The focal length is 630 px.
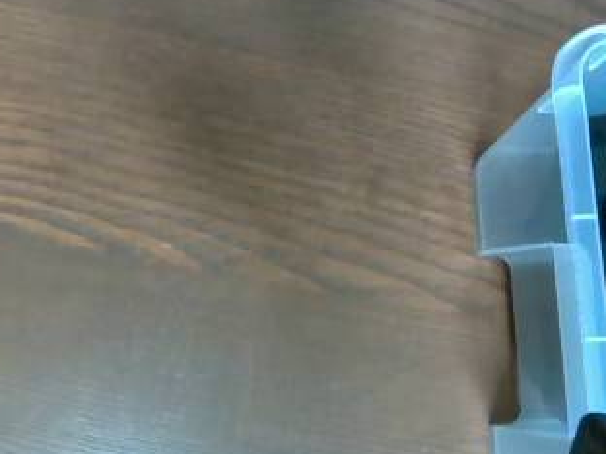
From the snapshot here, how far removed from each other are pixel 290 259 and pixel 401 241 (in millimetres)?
70

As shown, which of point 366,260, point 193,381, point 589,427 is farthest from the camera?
point 366,260

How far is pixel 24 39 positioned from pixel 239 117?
142 millimetres

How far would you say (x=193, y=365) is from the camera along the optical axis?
1.185ft

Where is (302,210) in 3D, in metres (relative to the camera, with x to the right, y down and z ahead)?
(-0.002, -0.010, 0.388)

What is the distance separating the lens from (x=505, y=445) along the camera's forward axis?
1.226ft

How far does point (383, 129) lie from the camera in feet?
1.336

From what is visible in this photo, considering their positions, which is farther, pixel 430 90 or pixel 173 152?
pixel 430 90

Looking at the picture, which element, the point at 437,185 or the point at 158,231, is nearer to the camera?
the point at 158,231

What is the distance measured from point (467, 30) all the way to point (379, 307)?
0.196 meters

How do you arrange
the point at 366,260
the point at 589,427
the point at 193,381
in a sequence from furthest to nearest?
the point at 366,260 → the point at 193,381 → the point at 589,427

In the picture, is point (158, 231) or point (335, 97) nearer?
point (158, 231)

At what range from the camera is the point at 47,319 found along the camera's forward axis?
0.351 meters

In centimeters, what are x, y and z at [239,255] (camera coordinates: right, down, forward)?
(-3.9, 1.7, 37.7)

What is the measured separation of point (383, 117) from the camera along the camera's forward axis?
0.409m

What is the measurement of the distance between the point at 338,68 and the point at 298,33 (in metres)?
0.035

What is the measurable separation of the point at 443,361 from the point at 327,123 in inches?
6.42

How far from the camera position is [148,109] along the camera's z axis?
1.255ft

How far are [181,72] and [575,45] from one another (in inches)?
8.75

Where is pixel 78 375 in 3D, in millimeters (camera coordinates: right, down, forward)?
(-128, 84, 349)

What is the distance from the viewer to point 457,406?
1.261 feet

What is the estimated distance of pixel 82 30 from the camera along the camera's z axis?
384mm

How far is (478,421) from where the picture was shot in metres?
0.385
